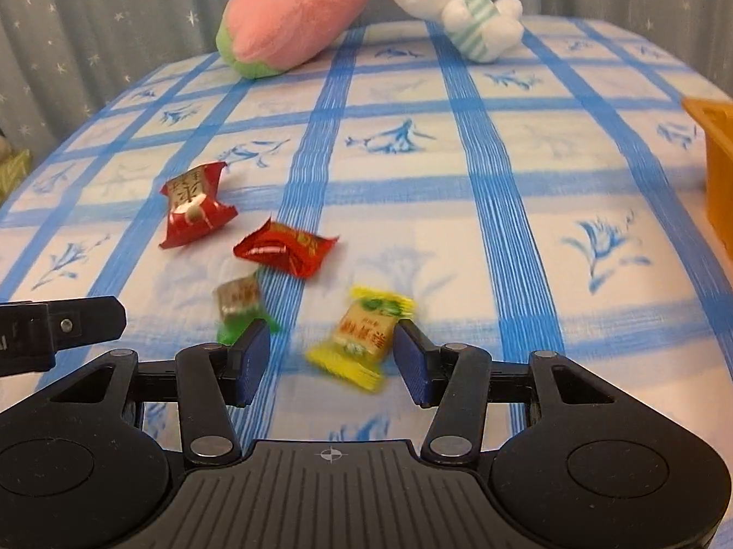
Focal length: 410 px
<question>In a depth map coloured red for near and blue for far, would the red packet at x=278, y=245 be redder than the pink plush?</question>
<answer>yes</answer>
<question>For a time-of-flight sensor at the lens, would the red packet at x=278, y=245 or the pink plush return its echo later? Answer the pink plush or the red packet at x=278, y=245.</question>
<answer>the pink plush</answer>
